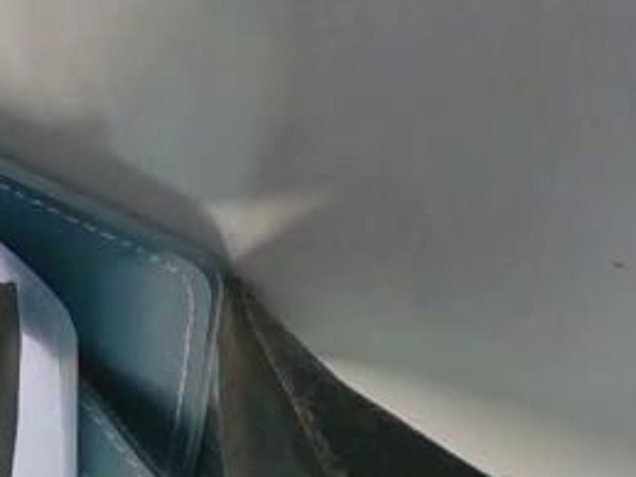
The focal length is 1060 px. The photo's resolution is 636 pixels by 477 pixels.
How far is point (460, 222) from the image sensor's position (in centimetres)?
12.4

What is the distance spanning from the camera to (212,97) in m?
0.132

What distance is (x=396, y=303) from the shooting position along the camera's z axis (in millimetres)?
136

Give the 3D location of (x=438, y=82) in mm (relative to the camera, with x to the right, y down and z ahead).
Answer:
(12, -17, 115)

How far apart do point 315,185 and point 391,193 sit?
0.033 ft

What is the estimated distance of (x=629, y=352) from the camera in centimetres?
12.3

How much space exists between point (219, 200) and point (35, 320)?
3.7 cm

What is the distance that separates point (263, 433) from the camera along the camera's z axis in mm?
104

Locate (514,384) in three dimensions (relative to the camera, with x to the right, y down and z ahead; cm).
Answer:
(2.3, 1.7, 13.4)

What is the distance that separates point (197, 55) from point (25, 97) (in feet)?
0.113

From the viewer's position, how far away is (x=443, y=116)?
0.386ft

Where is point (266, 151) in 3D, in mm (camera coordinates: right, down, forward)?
(-7, -11, 133)

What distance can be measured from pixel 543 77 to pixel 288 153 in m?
0.034

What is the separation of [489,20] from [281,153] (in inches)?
1.33

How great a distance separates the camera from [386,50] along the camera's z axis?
0.116m

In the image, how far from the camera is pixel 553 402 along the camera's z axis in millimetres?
132

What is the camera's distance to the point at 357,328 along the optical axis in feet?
0.467
